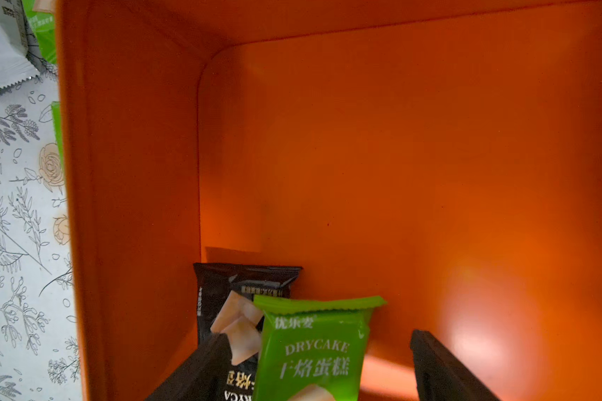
wrist-cam TCP alignment to the green packet at pixel (314, 353):
left: 0.0 centimeters and down: 0.2 centimeters
